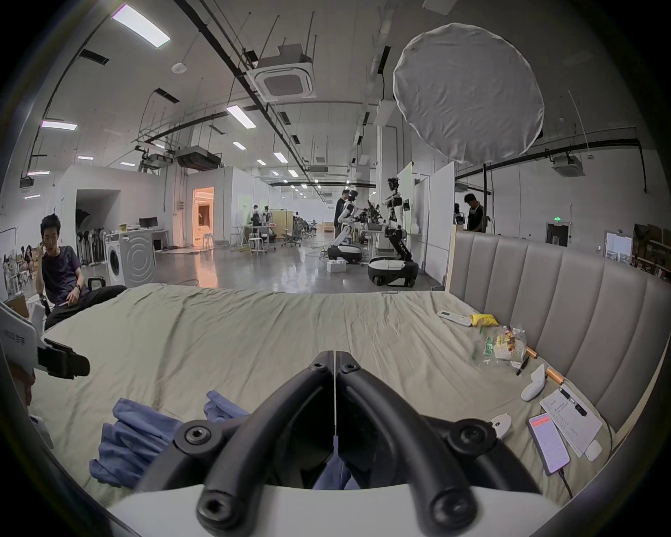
The depth at the spot at 320,104 is 504 cm.
The spot at 489,277 has a depth from the camera of 68 cm.
The distance separating the spot at 407,262 and the spot at 263,174 is roughly 717 cm.
The spot at 263,174 sits deeper in the scene than the spot at 407,262, by 459 cm.
